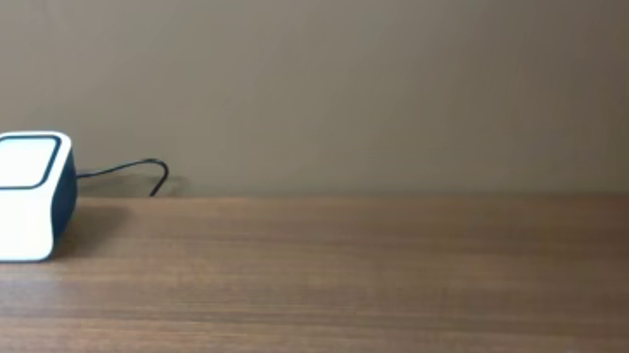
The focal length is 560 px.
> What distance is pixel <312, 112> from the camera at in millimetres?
approximately 612 mm
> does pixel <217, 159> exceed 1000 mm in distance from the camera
no
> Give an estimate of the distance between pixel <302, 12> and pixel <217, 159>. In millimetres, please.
approximately 180 mm
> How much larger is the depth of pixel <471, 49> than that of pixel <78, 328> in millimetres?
approximately 209 mm
